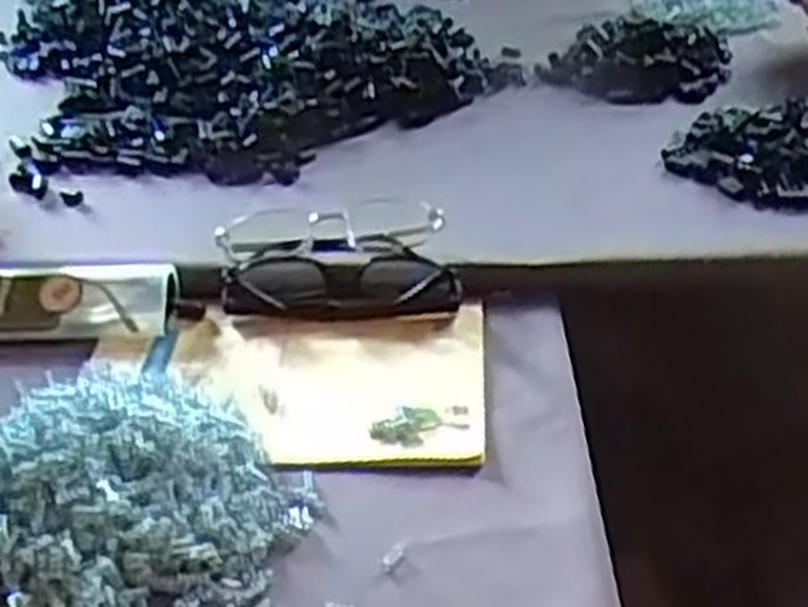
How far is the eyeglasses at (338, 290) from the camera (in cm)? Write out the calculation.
Endpoints: (221, 289), (462, 282)
Actual size ~ 14.1 cm
Apparent size = sqrt((462 - 221)**2 + (289 - 282)**2) = 241 px
Focal length ~ 1150 px
Distance from the camera = focal length * actual size / apparent size = 1150 * 14.1 / 241 = 67.3 cm
